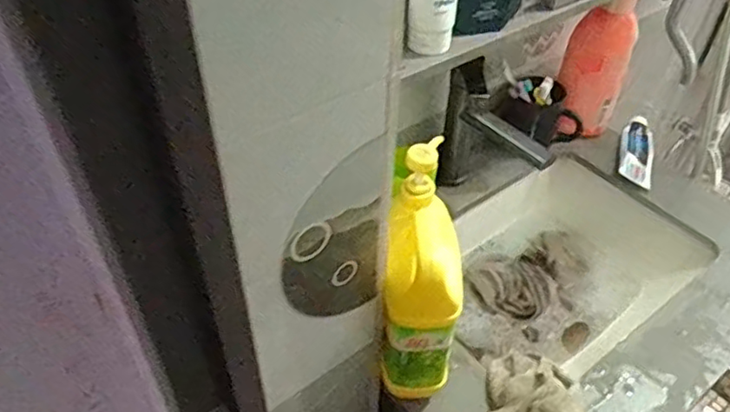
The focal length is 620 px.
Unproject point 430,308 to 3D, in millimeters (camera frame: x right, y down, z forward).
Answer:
(57, 89, 538)

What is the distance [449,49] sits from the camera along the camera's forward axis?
0.69 metres

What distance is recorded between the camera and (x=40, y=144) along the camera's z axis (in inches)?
14.28

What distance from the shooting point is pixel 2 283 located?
555 millimetres

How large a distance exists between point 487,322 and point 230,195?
1.897 feet

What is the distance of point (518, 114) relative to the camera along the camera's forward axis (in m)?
0.95

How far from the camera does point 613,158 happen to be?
0.97 metres

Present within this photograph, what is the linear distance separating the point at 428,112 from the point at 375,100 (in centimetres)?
45.4

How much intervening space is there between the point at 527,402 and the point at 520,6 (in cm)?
45.9

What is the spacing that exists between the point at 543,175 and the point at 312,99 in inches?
28.56

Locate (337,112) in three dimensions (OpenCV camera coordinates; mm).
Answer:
(-18, -61, 401)

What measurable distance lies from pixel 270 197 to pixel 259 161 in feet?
0.12

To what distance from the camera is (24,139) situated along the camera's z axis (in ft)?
1.15

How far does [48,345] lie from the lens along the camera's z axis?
675mm

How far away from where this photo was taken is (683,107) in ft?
4.96

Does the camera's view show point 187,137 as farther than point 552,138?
No

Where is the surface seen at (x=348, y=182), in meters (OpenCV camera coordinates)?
(-0.012, -0.017, 0.443)

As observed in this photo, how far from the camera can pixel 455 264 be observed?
566 mm

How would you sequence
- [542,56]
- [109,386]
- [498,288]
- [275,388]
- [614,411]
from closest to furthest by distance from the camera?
[275,388] < [614,411] < [109,386] < [498,288] < [542,56]

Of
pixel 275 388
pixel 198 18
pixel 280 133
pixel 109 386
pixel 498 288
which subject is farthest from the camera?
pixel 498 288

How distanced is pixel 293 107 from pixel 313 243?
124 mm

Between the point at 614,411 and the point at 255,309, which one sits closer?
the point at 255,309

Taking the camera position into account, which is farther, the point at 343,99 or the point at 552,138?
the point at 552,138
